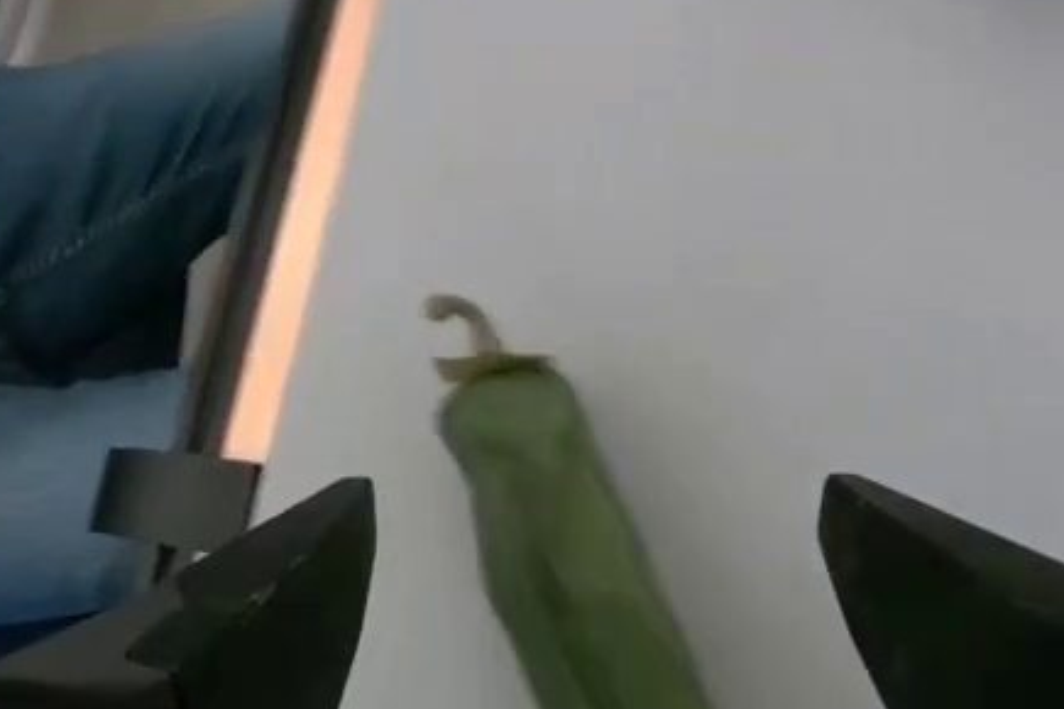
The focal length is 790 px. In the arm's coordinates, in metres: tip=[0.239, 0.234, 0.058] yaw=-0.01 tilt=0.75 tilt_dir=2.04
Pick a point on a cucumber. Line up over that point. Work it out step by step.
Cucumber: at (566, 565)
Where the gripper would land: (694, 541)
Offset right in the image ~ -0.020 m
Offset up in the image ~ -0.006 m
Image right, in the arm's axes = (cos(yaw), sin(yaw)) = (cos(-0.01), sin(-0.01)) = (1.000, -0.010)
Image up, in the arm's axes = (-sin(yaw), cos(yaw)) = (0.010, 1.000)
Move = offset right * image right + offset up * image up = -0.020 * (1.000, -0.010) + (-0.006) * (0.010, 1.000) = (-0.020, -0.006) m
New position = tip + move = (0.239, 0.234) + (-0.020, -0.006) = (0.219, 0.228) m
Distance to move = sqrt((-0.020)**2 + (-0.006)**2) = 0.021 m
Lined up to begin with (within 0.02 m)? 0.021 >= 0.02, so no
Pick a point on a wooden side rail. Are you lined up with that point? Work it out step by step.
Wooden side rail: at (309, 196)
Where the gripper would land: (694, 541)
Offset right in the image ~ -0.107 m
Offset up in the image ~ 0.102 m
Image right, in the arm's axes = (cos(yaw), sin(yaw)) = (cos(-0.01), sin(-0.01)) = (1.000, -0.010)
Image up, in the arm's axes = (-sin(yaw), cos(yaw)) = (0.010, 1.000)
Move = offset right * image right + offset up * image up = -0.107 * (1.000, -0.010) + 0.102 * (0.010, 1.000) = (-0.106, 0.103) m
New position = tip + move = (0.239, 0.234) + (-0.106, 0.103) = (0.133, 0.337) m
Distance to move = sqrt((-0.106)**2 + 0.103**2) = 0.148 m
Lined up (within 0.02 m)? 0.148 >= 0.02, so no
